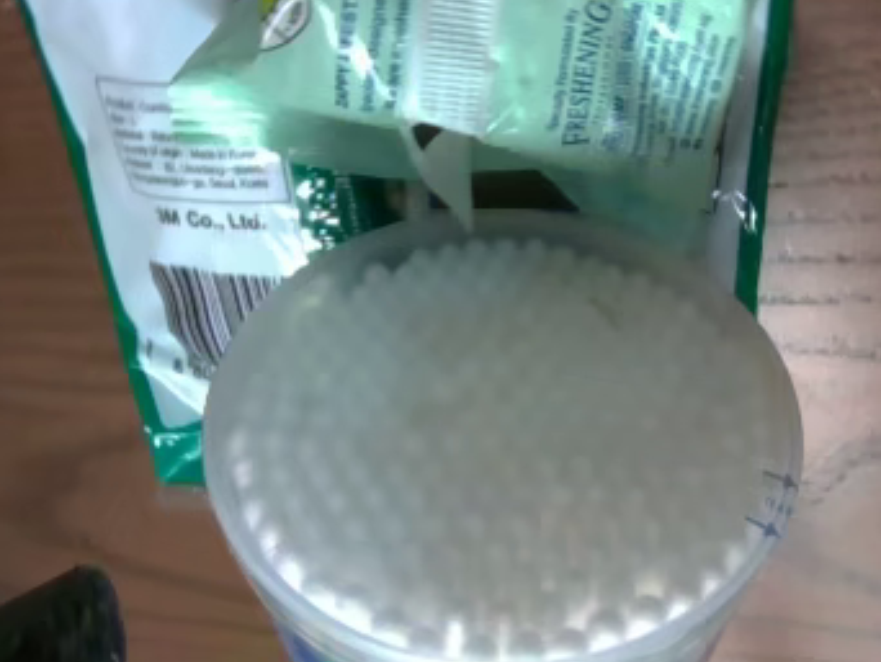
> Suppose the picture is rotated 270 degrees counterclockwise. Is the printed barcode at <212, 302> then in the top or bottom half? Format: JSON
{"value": "top"}
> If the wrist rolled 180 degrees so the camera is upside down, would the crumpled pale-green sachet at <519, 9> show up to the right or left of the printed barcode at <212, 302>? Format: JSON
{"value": "left"}
